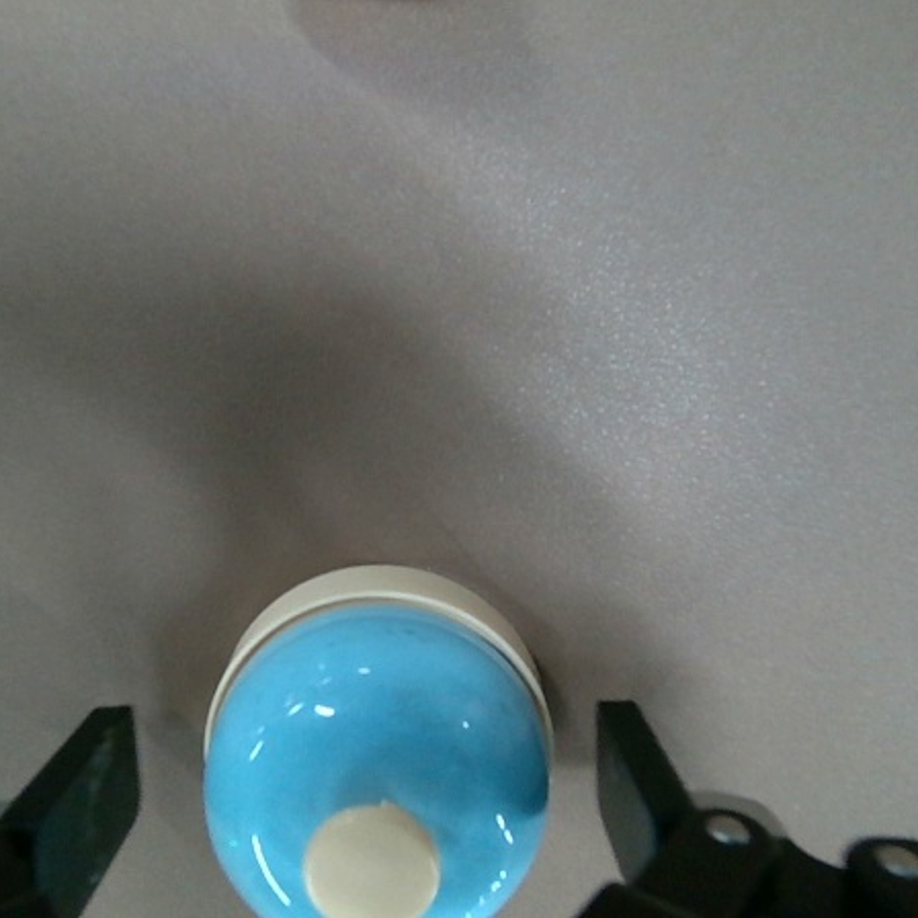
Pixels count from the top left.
Q: How far are you from the bell @ (380, 755)? Measure from the fingertips. [cm] Roughly is fine.
A: 5
